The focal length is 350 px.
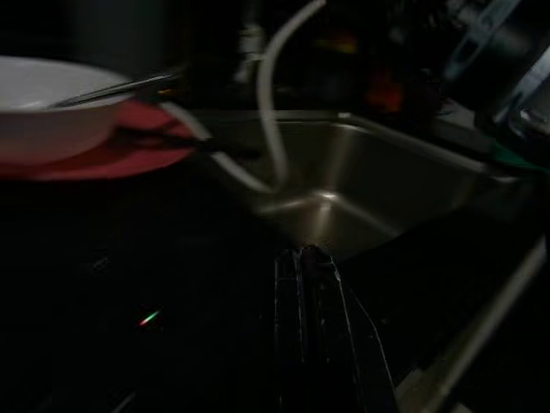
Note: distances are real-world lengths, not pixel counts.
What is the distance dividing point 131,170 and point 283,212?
0.474m

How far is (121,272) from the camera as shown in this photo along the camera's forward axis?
0.173m

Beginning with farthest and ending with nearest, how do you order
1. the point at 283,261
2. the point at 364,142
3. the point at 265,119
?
the point at 364,142, the point at 265,119, the point at 283,261

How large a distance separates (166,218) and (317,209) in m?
0.555

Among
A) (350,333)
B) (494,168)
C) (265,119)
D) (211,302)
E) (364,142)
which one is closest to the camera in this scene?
(350,333)

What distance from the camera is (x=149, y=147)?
30.5 cm

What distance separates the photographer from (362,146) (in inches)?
28.28

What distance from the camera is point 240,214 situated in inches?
9.53

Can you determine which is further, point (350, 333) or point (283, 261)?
point (283, 261)

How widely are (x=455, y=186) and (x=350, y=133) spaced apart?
226 mm

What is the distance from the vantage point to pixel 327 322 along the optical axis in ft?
0.240

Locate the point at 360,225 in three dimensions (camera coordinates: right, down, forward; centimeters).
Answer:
(17.1, 3.7, 71.2)

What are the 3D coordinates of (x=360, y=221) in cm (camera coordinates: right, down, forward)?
(17.3, 3.0, 71.9)

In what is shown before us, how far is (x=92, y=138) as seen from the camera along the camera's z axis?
0.258 metres

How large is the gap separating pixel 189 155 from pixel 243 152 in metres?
0.063

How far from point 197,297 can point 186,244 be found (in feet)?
0.145

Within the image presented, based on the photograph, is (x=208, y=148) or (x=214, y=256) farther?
(x=208, y=148)

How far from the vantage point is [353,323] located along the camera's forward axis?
7.3cm

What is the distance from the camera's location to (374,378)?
63 mm

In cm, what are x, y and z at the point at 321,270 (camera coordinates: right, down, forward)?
(1.1, 1.6, 8.8)

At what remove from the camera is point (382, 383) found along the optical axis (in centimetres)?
6.2

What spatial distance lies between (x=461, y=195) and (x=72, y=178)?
0.592m
